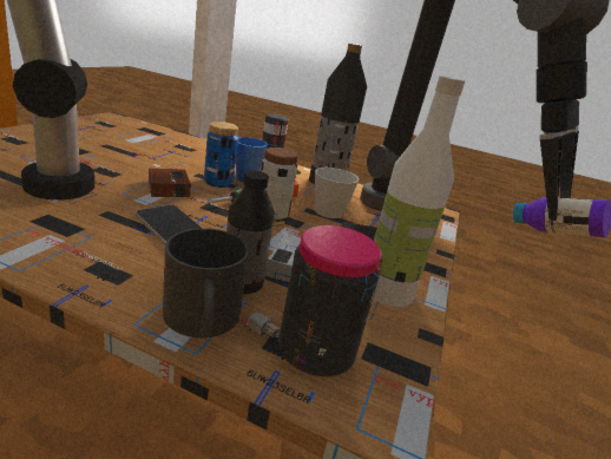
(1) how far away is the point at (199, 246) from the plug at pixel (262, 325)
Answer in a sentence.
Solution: My estimate is 12.2cm.
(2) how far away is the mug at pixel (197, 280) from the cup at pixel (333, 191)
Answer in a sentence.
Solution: My estimate is 40.9cm.
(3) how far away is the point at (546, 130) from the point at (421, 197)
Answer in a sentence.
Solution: My estimate is 18.9cm.
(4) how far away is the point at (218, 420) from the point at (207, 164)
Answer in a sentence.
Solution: My estimate is 67.5cm.
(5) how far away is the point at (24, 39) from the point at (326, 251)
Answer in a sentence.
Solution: My estimate is 55.8cm.
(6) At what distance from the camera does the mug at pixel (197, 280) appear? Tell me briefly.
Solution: Estimated at 43.3cm.
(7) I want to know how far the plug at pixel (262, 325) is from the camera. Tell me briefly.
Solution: 48.3cm or so.
